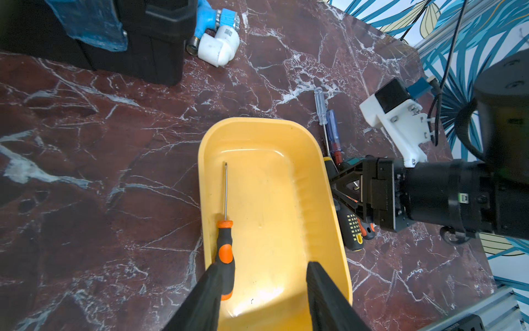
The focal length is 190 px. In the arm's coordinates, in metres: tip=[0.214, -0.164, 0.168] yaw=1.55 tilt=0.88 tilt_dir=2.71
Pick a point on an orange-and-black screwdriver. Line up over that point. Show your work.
Orange-and-black screwdriver: pixel (224, 259)
Spot straight below the gripper: (209, 246)
Error right in the picture ≈ 0.014 m
Error up in the picture ≈ -0.012 m
Picture right, in the arm's axes = (cos(yaw), sin(yaw)) = (cos(1.55), sin(1.55)) = (0.021, 1.000)
Picture up, in the arm's axes = (-sin(yaw), cos(yaw)) = (-1.000, 0.021)
Move = error right × picture right + error up × picture up = 0.014 × (0.021, 1.000) + (-0.012) × (-1.000, 0.021) = (0.012, 0.014) m
Target = tip + move = (0.214, -0.164) + (0.012, 0.014) = (0.226, -0.150) m
Distance to move = √(0.012² + 0.014²) = 0.018 m
Lined up before the move (within 0.02 m)? 0.018 < 0.02, so yes
